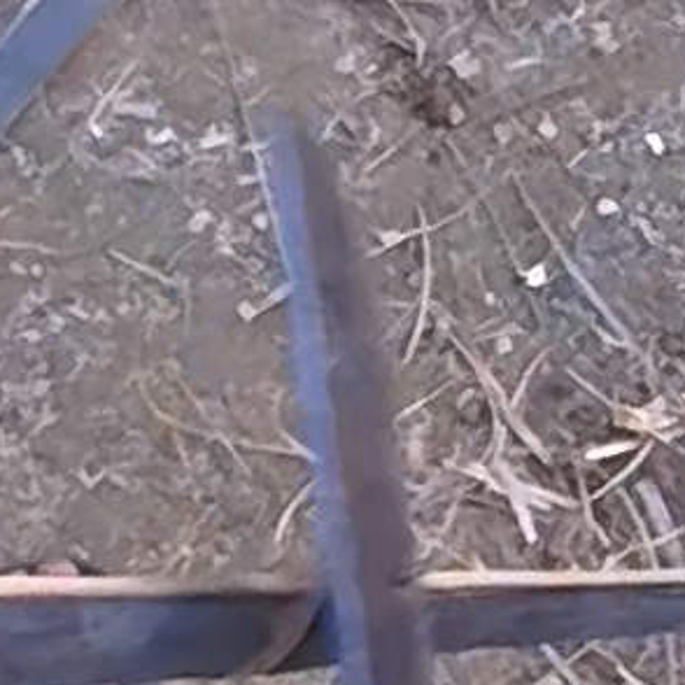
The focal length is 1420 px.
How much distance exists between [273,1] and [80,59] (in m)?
0.113

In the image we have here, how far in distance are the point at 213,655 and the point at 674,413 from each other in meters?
0.456

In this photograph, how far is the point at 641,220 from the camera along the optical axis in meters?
0.748

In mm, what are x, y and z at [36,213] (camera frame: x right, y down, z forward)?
(-160, -68, 755)

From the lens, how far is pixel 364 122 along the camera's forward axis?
773 millimetres

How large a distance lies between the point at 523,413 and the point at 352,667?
47.2 centimetres

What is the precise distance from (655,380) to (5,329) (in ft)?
1.083

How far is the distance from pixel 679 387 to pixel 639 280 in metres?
0.062

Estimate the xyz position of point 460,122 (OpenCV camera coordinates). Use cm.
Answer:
(6.4, -12.1, 77.0)

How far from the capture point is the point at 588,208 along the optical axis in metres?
0.750

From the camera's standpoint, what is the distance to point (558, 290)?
28.93 inches

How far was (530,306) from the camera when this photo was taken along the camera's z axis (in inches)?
28.81

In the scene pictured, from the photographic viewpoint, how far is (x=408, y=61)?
0.786 meters

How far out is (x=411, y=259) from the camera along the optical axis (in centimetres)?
74.1

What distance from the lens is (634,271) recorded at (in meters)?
0.739

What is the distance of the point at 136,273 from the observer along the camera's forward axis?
0.738 m

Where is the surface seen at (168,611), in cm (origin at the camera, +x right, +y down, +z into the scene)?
(-3.2, 5.0, 27.6)
